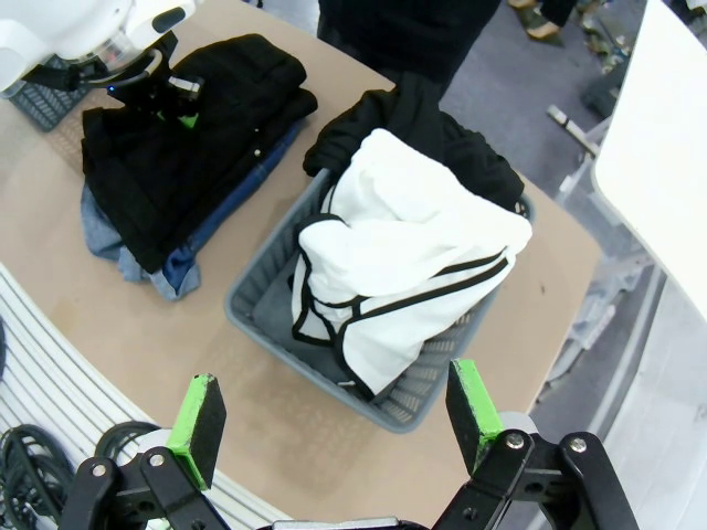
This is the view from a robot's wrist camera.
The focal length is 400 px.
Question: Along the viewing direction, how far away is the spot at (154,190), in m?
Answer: 0.412 m

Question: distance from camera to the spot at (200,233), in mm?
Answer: 463 mm

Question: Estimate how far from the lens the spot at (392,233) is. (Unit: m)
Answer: 0.386 m

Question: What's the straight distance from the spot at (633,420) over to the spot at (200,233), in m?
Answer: 1.729 m

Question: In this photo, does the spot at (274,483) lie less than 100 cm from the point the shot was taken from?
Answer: yes

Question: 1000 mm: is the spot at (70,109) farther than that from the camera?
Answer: no

